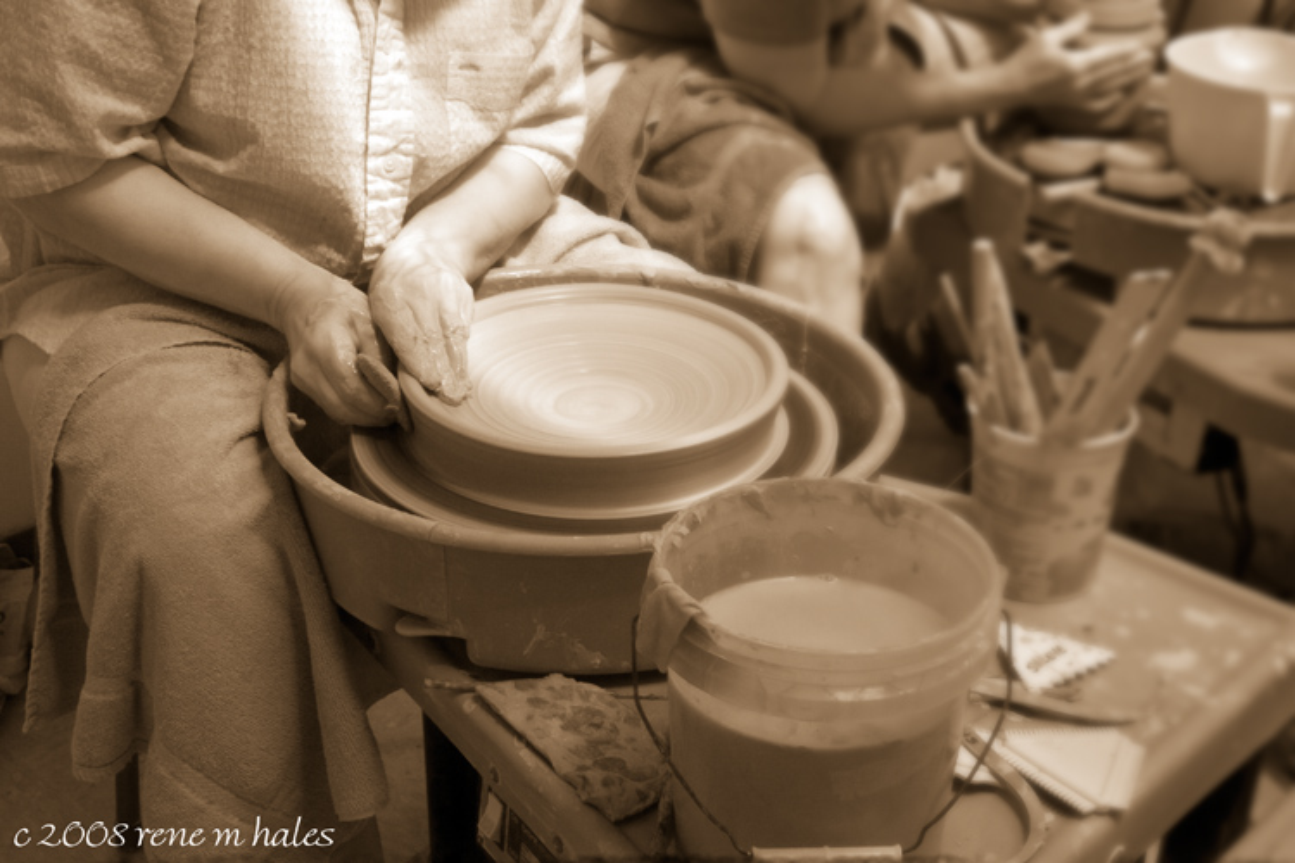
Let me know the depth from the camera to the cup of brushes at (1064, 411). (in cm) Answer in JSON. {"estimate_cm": 117.8}
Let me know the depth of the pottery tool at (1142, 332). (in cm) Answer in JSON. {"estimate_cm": 120.0}
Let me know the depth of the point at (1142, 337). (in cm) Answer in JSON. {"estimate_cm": 118.2}
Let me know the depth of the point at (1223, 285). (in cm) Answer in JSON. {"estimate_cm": 138.5}
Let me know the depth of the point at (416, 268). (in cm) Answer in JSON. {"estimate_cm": 97.6}
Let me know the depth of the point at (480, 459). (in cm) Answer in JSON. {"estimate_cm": 91.9}
